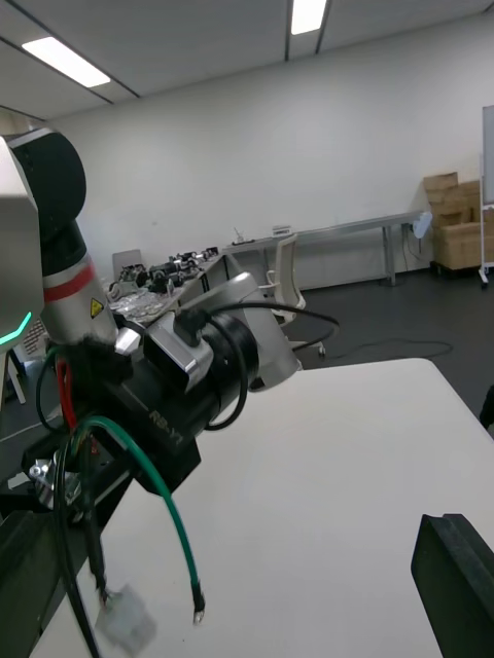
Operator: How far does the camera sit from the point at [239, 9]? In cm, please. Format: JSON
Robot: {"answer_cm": 330}
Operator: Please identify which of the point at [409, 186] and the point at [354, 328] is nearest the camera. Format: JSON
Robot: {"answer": "point at [354, 328]"}
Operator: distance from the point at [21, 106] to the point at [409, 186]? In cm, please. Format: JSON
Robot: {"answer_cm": 437}
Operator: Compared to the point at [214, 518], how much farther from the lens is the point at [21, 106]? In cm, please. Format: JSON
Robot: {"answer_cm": 357}
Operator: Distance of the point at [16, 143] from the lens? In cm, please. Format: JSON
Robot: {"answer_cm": 37}
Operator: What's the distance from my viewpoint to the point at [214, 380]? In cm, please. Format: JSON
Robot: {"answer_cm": 33}
